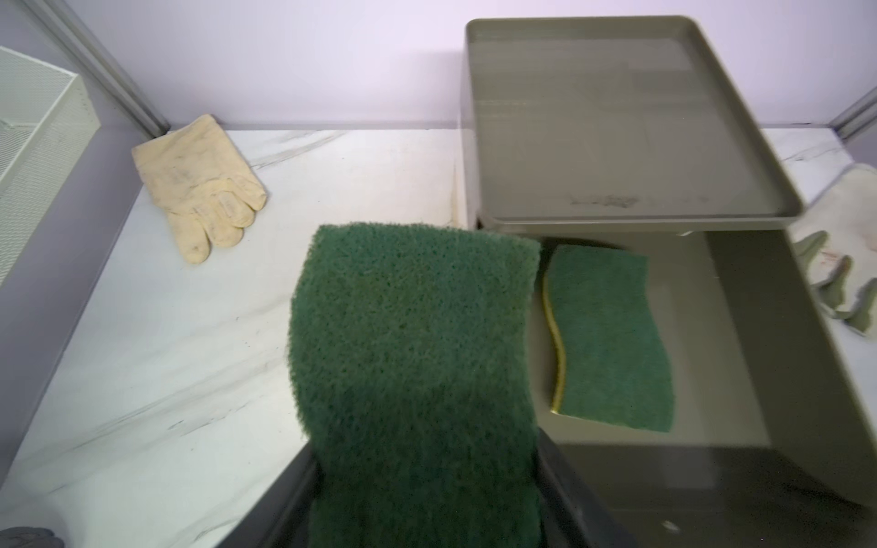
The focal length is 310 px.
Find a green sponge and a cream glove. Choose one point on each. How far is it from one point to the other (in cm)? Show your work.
Green sponge: at (613, 387), depth ≈ 19.3 cm
Cream glove: at (202, 183), depth ≈ 46.4 cm
Gap across the image ≈ 49.7 cm
Depth gap = 46.4 - 19.3 = 27.1 cm
Total distance = √(gap across the image² + depth gap²) = √(49.7² + 27.1²) = 56.6 cm
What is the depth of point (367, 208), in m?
0.455
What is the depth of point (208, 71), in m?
0.475
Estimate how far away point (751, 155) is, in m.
0.212
